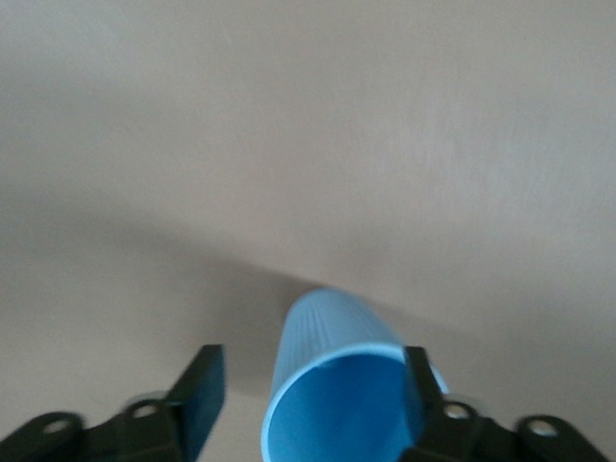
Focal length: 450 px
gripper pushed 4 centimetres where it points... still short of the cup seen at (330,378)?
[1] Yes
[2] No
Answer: [1]
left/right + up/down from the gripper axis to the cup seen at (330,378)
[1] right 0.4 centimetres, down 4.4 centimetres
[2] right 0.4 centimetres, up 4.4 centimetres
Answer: [1]
